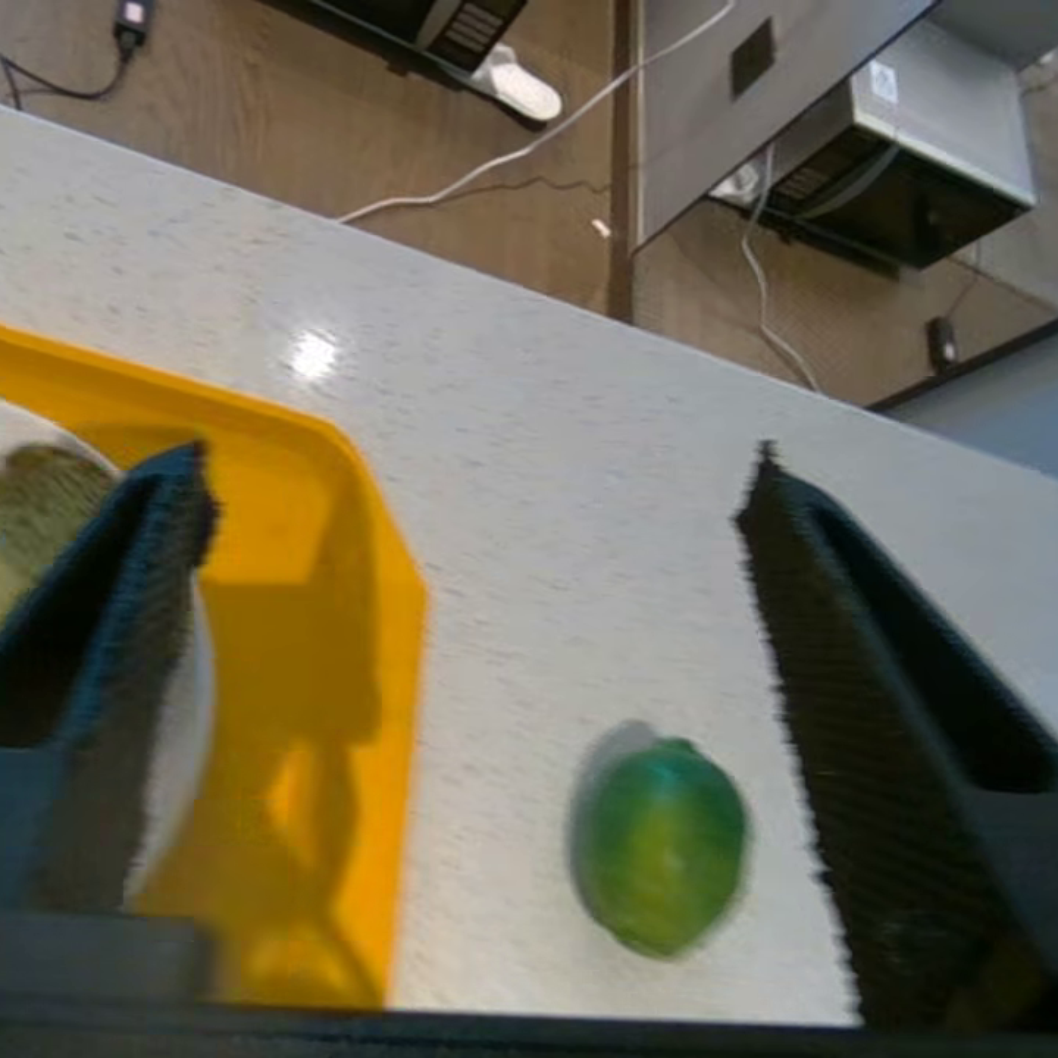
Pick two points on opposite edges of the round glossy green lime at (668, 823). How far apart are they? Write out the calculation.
Actual size ≈ 8.0 cm
Edges: (607, 931), (707, 757)
Size in pixels = √((707 − 607)² + (931 − 757)²) = 201 px
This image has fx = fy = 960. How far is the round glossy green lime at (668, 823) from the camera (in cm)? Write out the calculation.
Depth = focal length × actual size / size in pixels = 960 × 8.0 / 201 = 38.2 cm
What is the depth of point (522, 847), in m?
0.39
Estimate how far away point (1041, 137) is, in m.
2.57
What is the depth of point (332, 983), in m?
0.33
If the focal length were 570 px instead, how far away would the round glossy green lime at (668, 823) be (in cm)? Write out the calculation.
Depth = focal length × actual size / size in pixels = 570 × 8.0 / 201 = 22.7 cm
